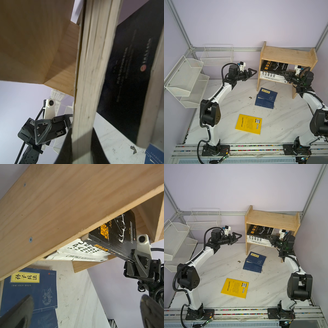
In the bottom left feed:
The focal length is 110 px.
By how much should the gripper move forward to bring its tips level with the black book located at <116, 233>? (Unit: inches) 6.1 inches
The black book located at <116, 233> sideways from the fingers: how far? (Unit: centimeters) right: 6.6 centimeters
